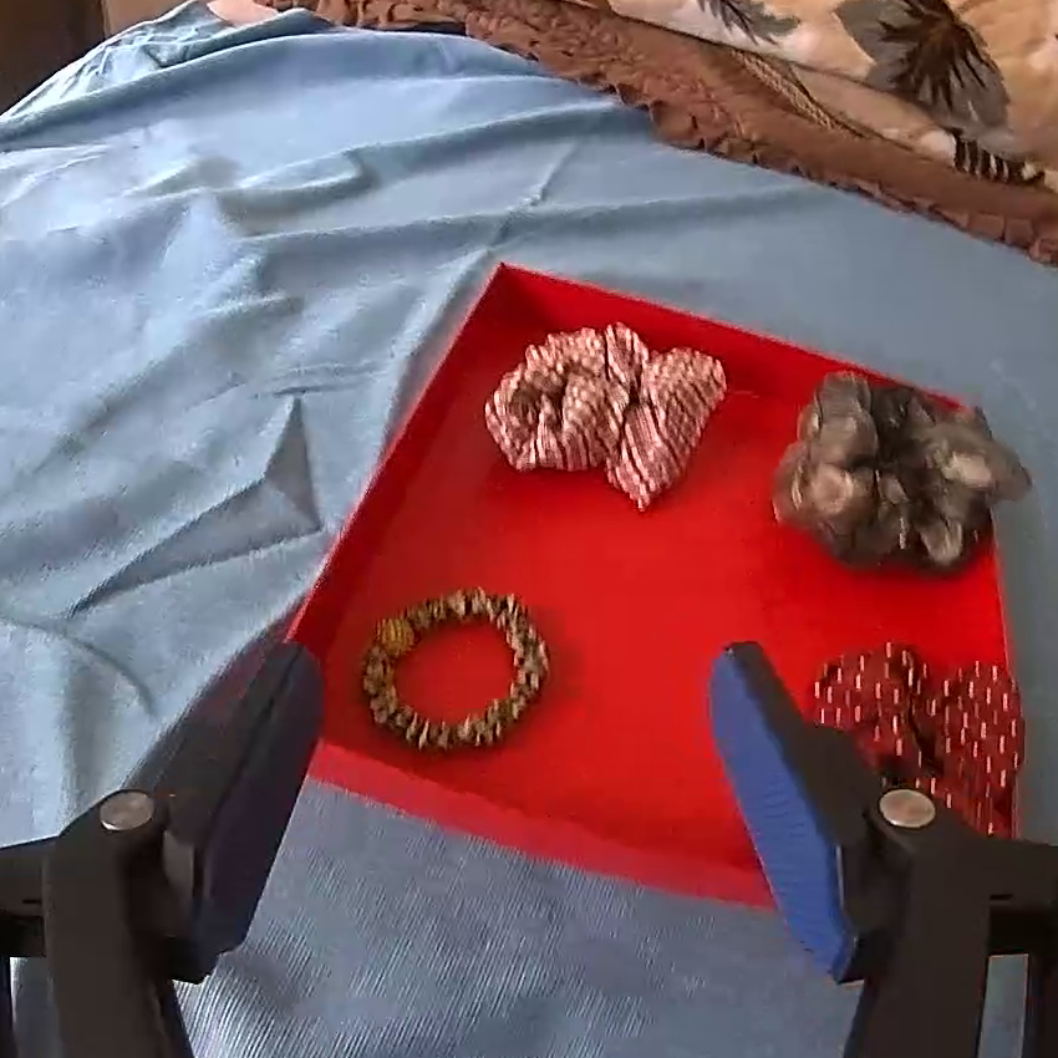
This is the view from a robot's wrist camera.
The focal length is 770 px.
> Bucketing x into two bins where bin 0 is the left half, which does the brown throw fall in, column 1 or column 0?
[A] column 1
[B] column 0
[A]
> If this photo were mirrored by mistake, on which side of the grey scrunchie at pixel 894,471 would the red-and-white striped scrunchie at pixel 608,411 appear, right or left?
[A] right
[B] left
[A]
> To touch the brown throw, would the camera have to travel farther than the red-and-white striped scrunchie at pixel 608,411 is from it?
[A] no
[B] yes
[B]
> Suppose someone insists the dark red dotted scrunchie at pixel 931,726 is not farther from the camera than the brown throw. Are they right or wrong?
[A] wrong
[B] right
[B]
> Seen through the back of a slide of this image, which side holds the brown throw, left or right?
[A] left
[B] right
[A]
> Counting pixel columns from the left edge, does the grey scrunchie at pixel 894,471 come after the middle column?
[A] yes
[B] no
[A]
